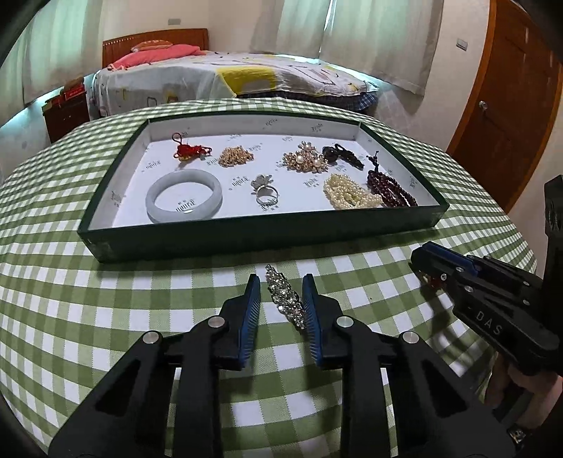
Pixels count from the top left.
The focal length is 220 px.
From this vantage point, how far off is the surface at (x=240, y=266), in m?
0.142 meters from the camera.
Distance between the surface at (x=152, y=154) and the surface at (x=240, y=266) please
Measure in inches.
It comes to 7.6 inches.
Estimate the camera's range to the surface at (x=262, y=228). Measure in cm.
It's roughly 13.3 centimeters from the lens.
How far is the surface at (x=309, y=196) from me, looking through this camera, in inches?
Looks like 8.1 inches.
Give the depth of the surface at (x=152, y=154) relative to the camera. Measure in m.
0.224 meters from the camera.
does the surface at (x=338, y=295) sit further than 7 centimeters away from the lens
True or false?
True
